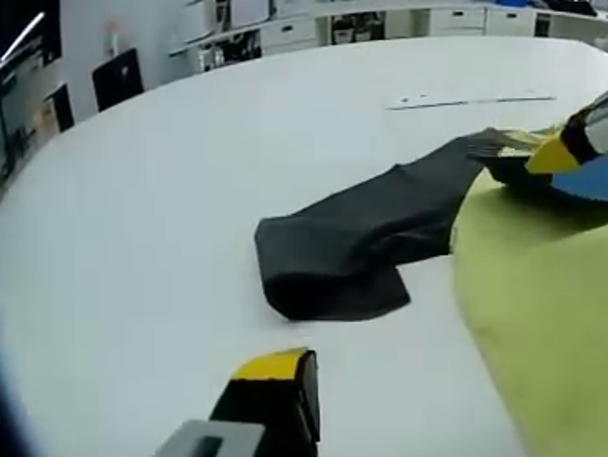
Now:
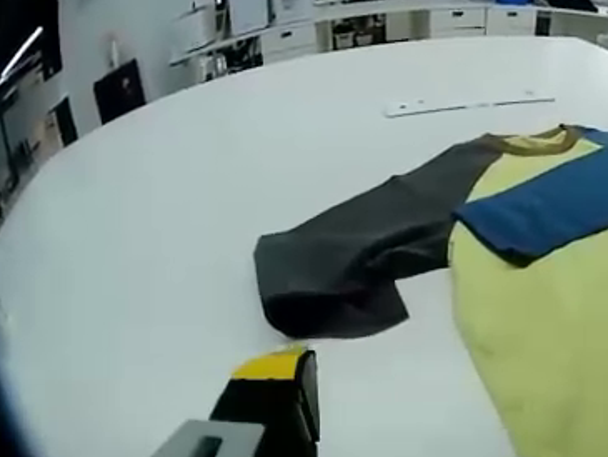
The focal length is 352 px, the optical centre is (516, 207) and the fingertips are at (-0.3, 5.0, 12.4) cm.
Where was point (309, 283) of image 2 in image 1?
[310, 265]
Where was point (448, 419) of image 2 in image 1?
[452, 402]
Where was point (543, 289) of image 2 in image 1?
[544, 277]
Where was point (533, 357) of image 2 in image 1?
[536, 343]
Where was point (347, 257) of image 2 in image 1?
[349, 241]
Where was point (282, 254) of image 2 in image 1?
[283, 237]
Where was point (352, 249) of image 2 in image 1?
[354, 234]
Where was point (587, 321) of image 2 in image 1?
[588, 309]
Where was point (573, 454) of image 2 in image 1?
[577, 440]
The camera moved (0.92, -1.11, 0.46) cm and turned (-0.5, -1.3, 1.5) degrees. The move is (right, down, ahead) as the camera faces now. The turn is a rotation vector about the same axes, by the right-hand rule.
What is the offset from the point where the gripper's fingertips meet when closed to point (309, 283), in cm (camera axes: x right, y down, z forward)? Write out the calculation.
In image 1: (310, 265)
Lens distortion: too large to triangulate
Depth: about 21.9 cm
Right of the camera: about -15.0 cm
Down from the camera: about 5.5 cm
From the fingertips = (right, down, depth) - fingertips = (-15.0, 5.5, 21.9) - (-0.3, 5.0, 12.4) = (-14.7, 0.5, 9.5) cm
Is that point where the fingertips would close? no
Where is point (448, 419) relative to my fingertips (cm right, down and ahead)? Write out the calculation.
In image 1: (452, 402)
Lens distortion: too large to triangulate
Depth: about 17.8 cm
Right of the camera: about -4.0 cm
Down from the camera: about 12.5 cm
From the fingertips = (right, down, depth) - fingertips = (-4.0, 12.5, 17.8) - (-0.3, 5.0, 12.4) = (-3.7, 7.5, 5.4) cm
Is that point where the fingertips would close? no
